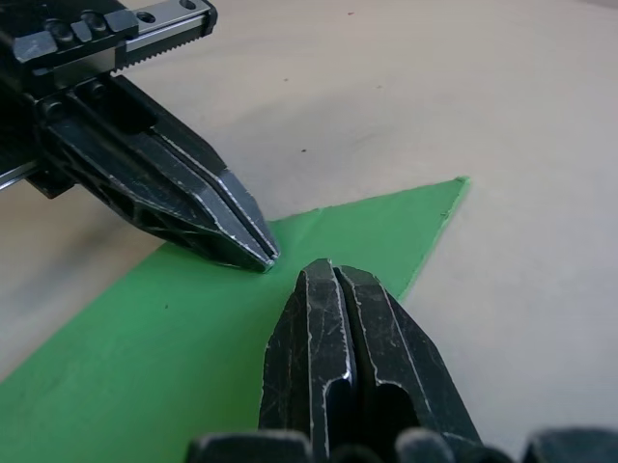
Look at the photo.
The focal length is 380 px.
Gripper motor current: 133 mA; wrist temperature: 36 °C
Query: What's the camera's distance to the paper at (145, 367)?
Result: It's about 3.9 inches away.
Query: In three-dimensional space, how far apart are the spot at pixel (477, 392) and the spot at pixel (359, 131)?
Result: roughly 4.0 inches
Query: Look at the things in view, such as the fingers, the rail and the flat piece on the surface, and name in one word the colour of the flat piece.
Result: Green
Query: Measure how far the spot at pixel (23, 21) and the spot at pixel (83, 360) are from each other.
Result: roughly 3.5 inches
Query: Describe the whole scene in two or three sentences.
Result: Two worn black gripper fingers are seen close up above a pale, flat surface with a few small dark specks. A flat green piece with a pointed corner lies on the surface beneath them. A metal rail with a toothed edge is visible at the upper left.
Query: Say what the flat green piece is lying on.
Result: A pale, flat surface.
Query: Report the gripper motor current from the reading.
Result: The gripper motor current is 133 mA.
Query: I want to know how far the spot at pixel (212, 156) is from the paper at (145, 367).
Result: Somewhere around 2.4 inches.
